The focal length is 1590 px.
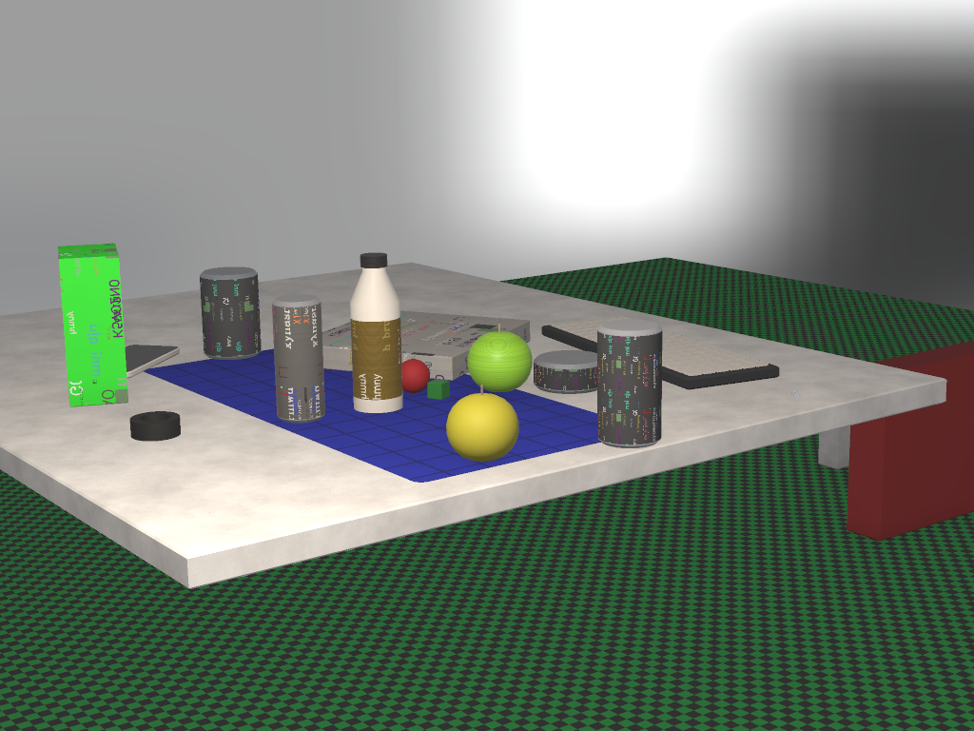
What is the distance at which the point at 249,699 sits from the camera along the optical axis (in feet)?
9.938

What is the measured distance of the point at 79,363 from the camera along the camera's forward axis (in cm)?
181.3

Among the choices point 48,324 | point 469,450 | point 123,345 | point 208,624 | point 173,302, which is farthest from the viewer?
point 208,624

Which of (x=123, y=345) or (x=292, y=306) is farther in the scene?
(x=123, y=345)

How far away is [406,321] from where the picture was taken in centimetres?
212.9

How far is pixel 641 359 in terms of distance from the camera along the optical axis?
1596 millimetres

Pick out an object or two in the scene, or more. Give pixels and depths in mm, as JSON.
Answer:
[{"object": "bottle", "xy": [376, 339], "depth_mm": 1755}, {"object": "ball", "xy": [415, 376], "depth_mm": 1839}]

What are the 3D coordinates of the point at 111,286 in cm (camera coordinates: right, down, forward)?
(-42.5, -9.0, 180.4)

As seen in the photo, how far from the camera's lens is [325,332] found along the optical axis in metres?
2.064

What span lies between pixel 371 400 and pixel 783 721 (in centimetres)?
144.6

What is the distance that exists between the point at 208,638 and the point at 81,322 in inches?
64.70

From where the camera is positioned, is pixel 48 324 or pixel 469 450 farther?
pixel 48 324

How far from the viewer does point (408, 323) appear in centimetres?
211.6

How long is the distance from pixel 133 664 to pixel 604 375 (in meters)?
1.880

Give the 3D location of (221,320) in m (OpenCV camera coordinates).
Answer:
(-0.339, -0.058, 2.033)

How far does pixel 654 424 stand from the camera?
1.620 m

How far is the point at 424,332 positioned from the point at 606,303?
486.7cm

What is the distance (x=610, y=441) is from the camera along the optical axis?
5.320ft
